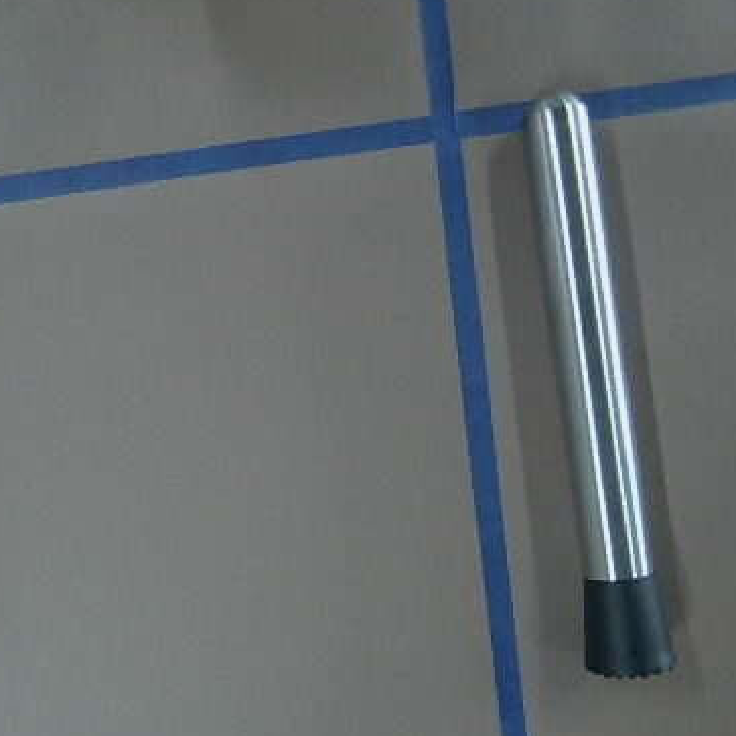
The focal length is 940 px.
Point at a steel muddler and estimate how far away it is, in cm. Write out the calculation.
Location: (599, 396)
Edges: (544, 98), (632, 677)
Span in pixels = sqrt((632 - 544)^2 + (677 - 98)^2) = 586 px
Physical span ≈ 21.2 cm
Distance from the camera = focal length * physical span / span in pixels = 940 * 21.2 / 586 = 34.0 cm
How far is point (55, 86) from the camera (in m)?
0.354
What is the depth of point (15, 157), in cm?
35.8
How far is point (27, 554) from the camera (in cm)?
37.3
